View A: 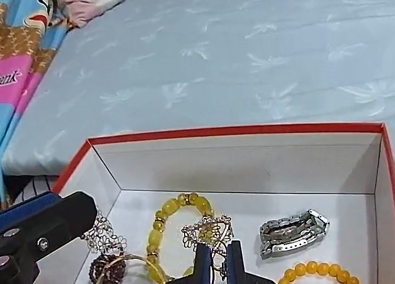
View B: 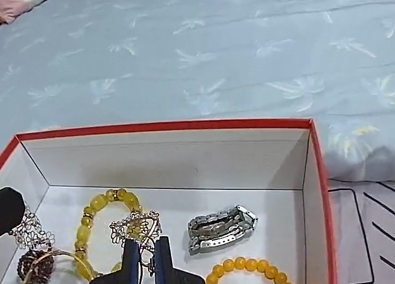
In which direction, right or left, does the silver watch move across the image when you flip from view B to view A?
right
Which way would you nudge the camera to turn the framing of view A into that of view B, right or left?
right
